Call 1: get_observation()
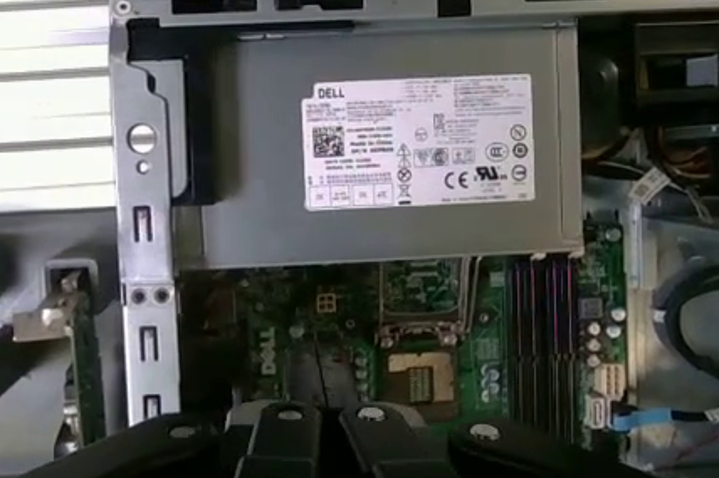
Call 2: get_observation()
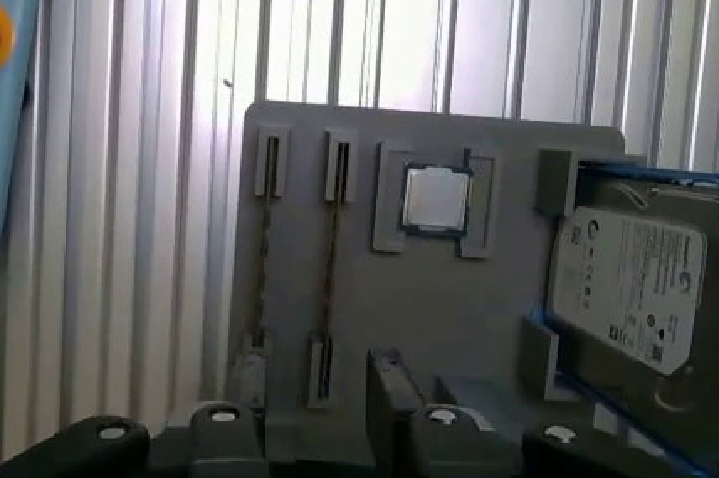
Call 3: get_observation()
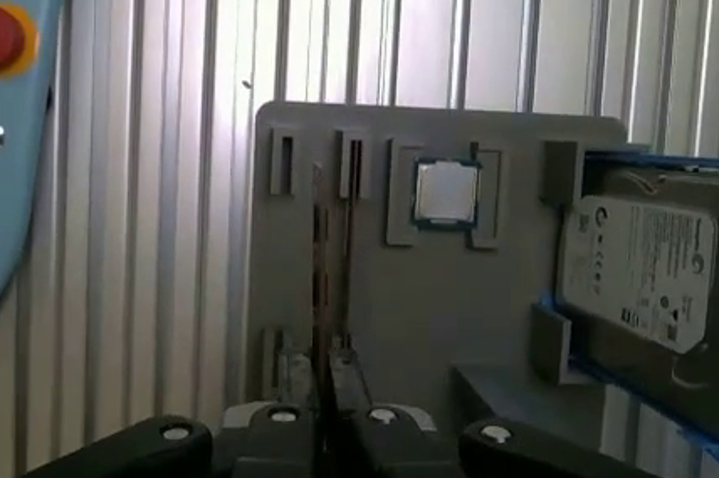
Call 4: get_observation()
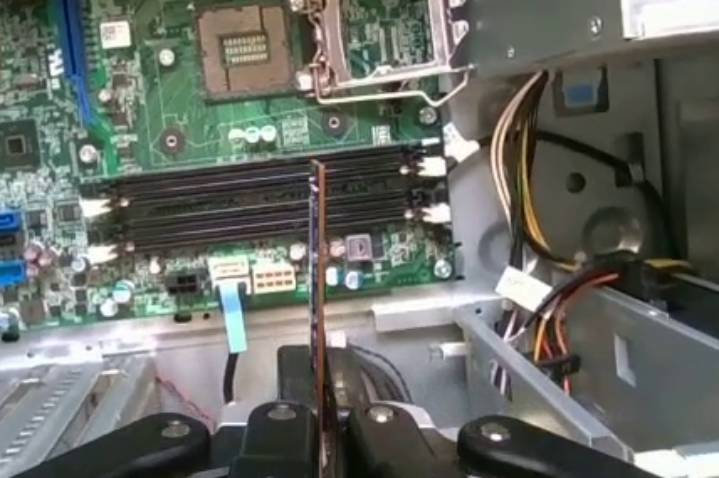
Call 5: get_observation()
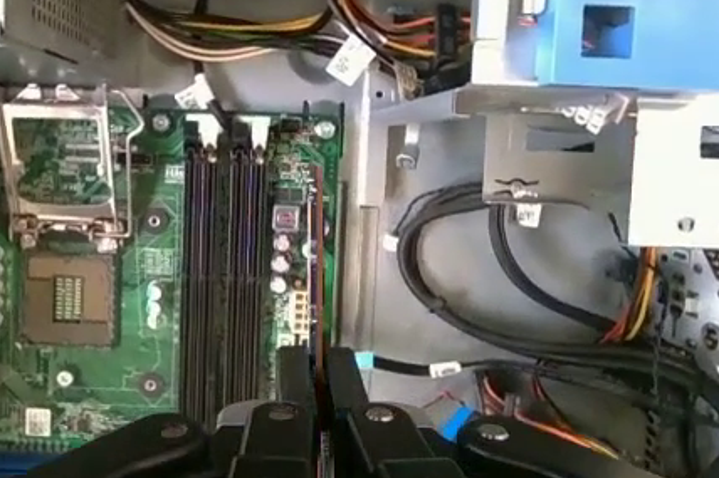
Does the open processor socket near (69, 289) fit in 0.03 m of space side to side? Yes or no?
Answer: no
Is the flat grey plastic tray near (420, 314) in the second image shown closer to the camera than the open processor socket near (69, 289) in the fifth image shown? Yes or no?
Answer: no
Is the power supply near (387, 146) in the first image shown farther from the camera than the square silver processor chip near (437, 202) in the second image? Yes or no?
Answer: no
